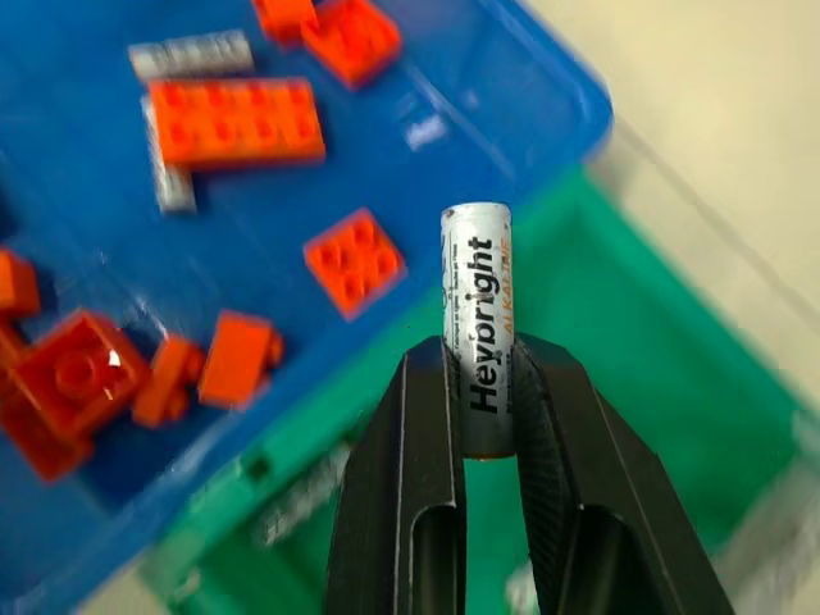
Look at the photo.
Would it be false to say the battery at (477, 237) is to the right of the long orange toy brick at (258, 121) from the camera's view? -> no
Suppose the long orange toy brick at (258, 121) gets bumped rightward in the photo. Does that move it toward the centre? -> yes
Measuring in pixels up from the bottom edge of the photo, is the long orange toy brick at (258, 121) at a greater height than the battery at (477, 237)? -> yes
If the photo is trimmed a little at a time from the top, which of the battery at (477, 237) or the long orange toy brick at (258, 121) gets cut off first? -> the long orange toy brick
After exchanging the positions of the long orange toy brick at (258, 121) and the battery at (477, 237), would the camera see the battery at (477, 237) as the more distant of the two? -> yes
